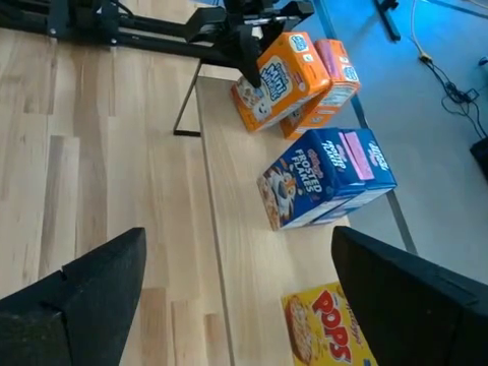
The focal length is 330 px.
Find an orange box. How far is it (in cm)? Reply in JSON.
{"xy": [294, 75], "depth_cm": 38.2}
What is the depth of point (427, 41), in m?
3.04
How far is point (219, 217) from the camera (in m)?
0.39
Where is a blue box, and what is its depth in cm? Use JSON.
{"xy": [310, 182], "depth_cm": 33.7}
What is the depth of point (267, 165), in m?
0.45
